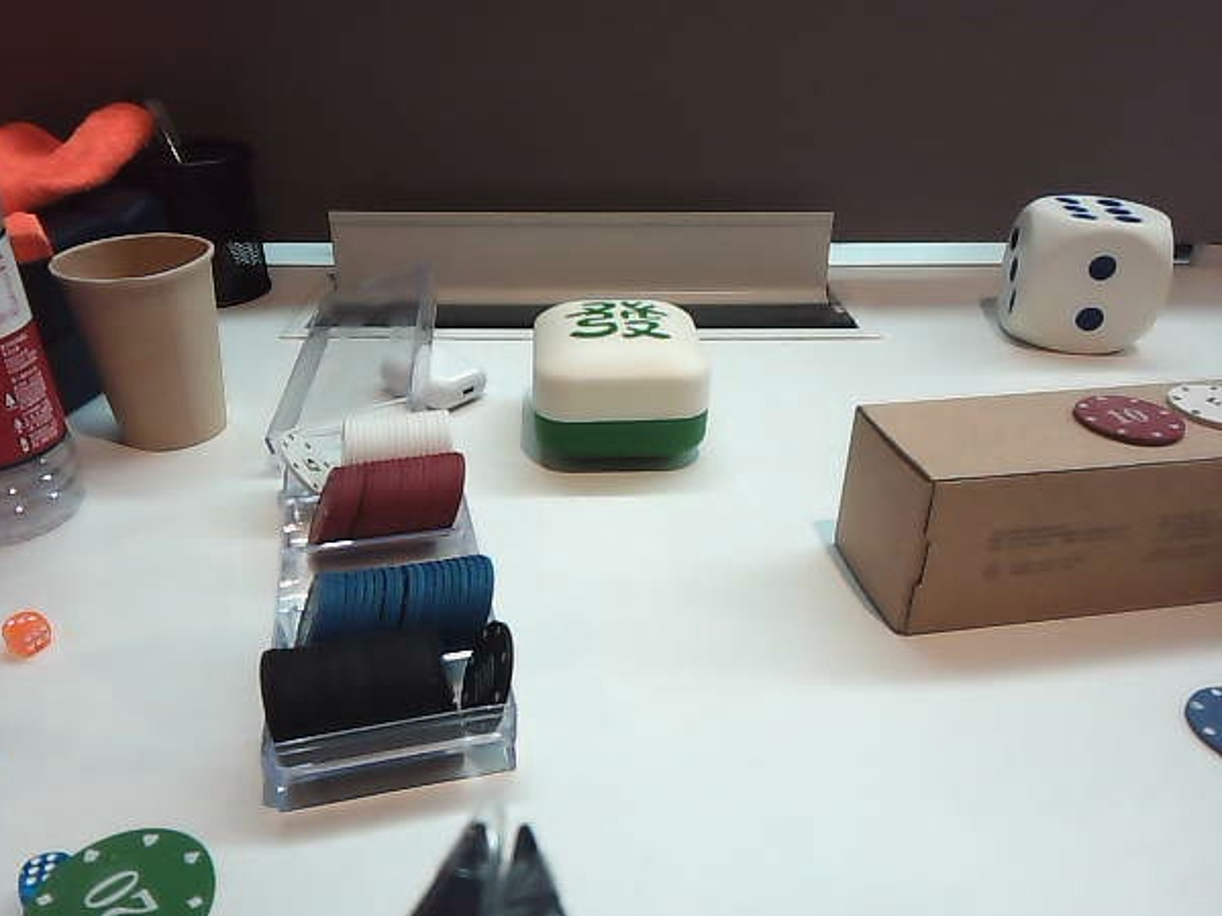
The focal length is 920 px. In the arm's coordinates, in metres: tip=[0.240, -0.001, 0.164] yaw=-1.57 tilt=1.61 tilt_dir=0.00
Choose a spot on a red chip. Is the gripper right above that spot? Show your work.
Red chip: at (1125, 419)
Spot straight below the gripper: below the picture
Offset right in the picture ~ 0.210 m
Offset up in the picture ~ 0.263 m
Picture right, in the arm's axes = (cos(yaw), sin(yaw)) = (cos(-1.57), sin(-1.57)) = (0.001, -1.000)
Picture up, in the arm's axes = (-sin(yaw), cos(yaw)) = (1.000, 0.001)
Move = offset right * picture right + offset up * picture up = 0.210 * (0.001, -1.000) + 0.263 * (1.000, 0.001) = (0.263, -0.210) m
Target = tip + move = (0.240, -0.001) + (0.263, -0.210) = (0.503, -0.211) m
Length of the move = sqrt(0.263**2 + (-0.210)**2) = 0.337 m
Lined up (within 0.02 m)? 0.337 >= 0.02, so no
